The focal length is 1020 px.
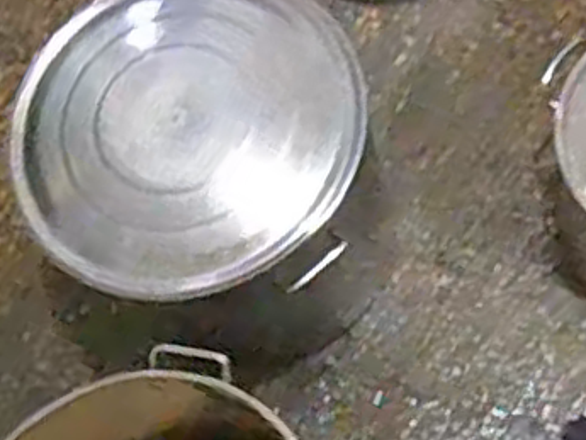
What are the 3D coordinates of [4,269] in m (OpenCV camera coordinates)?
(-0.492, 0.085, 1.798)

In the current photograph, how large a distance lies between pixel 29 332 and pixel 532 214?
859 mm

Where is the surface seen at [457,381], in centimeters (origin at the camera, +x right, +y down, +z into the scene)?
(25.3, 24.9, 155.4)

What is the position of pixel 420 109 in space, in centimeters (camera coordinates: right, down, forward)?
(21.2, -18.4, 169.9)

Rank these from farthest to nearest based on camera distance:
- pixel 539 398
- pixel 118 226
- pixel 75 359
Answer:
pixel 75 359, pixel 539 398, pixel 118 226

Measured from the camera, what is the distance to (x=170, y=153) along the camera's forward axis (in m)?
1.355

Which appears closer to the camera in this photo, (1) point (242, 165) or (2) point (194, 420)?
(1) point (242, 165)

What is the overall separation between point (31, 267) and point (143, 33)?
0.600 m

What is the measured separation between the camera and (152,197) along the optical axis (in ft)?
4.193

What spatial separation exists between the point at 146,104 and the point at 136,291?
0.252 meters

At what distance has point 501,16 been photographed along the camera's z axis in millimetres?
1730

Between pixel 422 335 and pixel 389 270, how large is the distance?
0.395 feet

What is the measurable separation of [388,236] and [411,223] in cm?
4.6

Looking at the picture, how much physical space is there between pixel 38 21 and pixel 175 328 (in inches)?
26.73

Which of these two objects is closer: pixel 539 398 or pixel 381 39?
pixel 539 398

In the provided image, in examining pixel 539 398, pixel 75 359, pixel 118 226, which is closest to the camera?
pixel 118 226

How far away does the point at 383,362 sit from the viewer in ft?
5.219

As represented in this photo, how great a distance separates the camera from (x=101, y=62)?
1344mm

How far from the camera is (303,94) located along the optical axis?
1335 millimetres

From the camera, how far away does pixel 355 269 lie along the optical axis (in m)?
1.651

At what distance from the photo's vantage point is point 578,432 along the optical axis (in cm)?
148.0

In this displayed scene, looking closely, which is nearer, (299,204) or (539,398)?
(299,204)

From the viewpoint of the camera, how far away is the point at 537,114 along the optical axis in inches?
65.42
